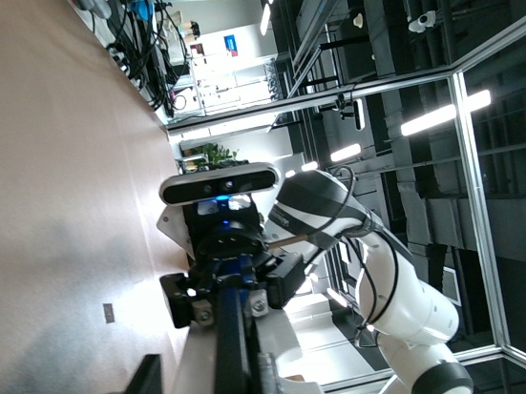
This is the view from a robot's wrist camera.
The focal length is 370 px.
Q1. Relative to my fingertips, how far to the side is the bar @ column 235, row 362?
A1. Right 12mm.

Q2. gripper cam: up or down to line up with the bar @ column 235, row 362?
A2. Up.

